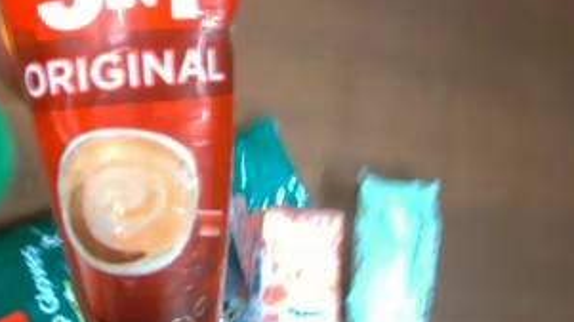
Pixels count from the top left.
what is distance of pixel 273,42 to the camera
I need it in centimetres. A rough figure will do. Format: JSON
=> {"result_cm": 45}
Which is the far one, pixel 386,237 or pixel 102,244? Format: JSON
=> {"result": "pixel 386,237"}
Would you say pixel 452,248 sits under 110 cm away from the camera? Format: JSON
=> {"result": true}
What's the camera's distance to pixel 563,40 (centimetres)? A rough figure will do. Format: JSON
=> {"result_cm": 66}
